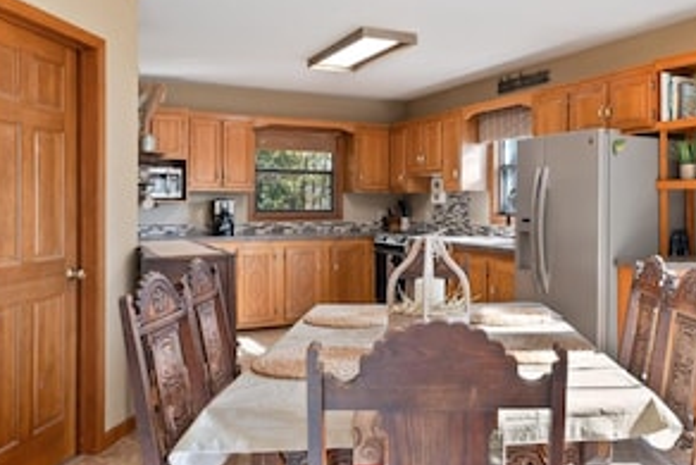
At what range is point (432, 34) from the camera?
4849 mm

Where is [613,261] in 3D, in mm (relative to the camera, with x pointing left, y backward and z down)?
(-1609, -4092, 172)

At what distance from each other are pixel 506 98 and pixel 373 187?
2.27 meters

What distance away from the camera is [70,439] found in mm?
3773

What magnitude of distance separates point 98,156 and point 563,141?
270 cm

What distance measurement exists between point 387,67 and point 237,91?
1961 millimetres

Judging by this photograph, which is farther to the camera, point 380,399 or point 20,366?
point 20,366

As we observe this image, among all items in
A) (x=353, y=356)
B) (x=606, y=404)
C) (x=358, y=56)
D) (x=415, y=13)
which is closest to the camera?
(x=606, y=404)

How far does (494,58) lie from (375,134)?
7.88 ft

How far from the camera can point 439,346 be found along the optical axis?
49.1 inches

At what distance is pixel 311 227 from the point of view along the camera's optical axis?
25.4 ft

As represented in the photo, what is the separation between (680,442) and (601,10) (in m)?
2.97

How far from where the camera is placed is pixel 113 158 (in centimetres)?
389

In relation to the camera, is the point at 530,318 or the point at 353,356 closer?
the point at 353,356

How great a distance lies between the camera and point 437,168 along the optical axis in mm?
6999

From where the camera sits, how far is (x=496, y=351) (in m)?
1.22

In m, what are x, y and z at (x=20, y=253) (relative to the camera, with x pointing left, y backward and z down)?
(1.37, -3.34, 0.09)

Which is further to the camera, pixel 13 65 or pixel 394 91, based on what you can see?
pixel 394 91

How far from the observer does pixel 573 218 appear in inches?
170

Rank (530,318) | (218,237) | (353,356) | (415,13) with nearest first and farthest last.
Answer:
1. (353,356)
2. (530,318)
3. (415,13)
4. (218,237)

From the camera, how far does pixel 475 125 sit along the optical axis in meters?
6.61

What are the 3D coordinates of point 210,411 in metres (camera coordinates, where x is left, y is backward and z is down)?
(0.31, -1.79, 0.42)

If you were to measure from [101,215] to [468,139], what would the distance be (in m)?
3.72
